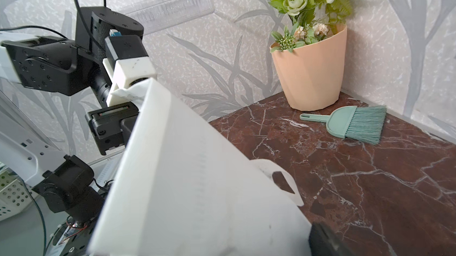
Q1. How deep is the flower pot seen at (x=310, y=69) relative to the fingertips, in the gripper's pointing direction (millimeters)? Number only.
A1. 402

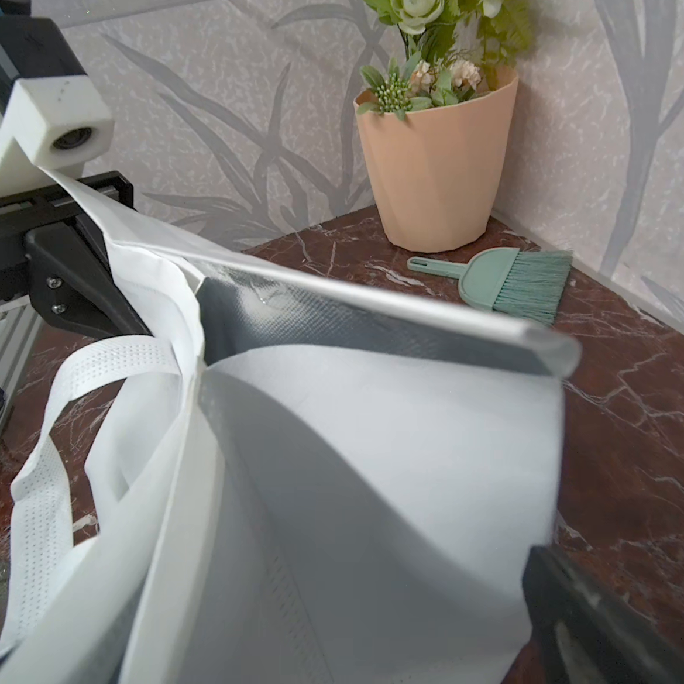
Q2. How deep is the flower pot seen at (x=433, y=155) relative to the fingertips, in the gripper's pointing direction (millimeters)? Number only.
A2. 434

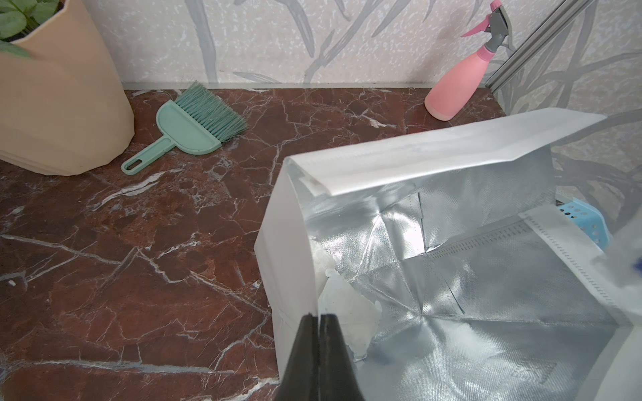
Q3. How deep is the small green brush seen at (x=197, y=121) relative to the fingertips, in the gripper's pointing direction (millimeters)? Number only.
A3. 347

